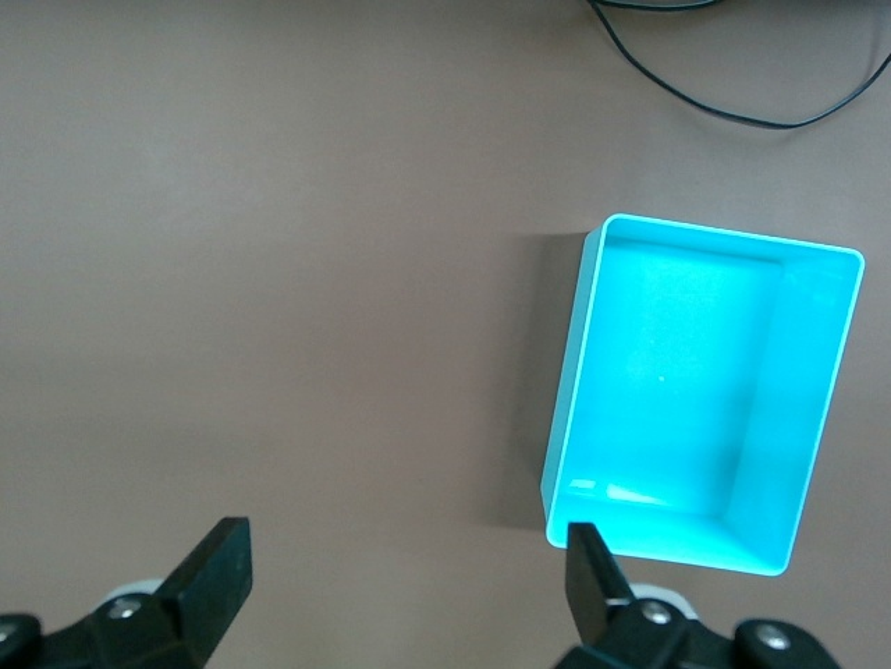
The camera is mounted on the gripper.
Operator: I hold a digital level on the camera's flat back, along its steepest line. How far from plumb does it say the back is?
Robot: 82 deg.
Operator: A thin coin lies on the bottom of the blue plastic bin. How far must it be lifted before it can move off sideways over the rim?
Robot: 11 centimeters.
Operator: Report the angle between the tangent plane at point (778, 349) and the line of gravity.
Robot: 2 deg.
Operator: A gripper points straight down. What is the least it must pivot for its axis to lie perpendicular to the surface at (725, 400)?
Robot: 2 deg.
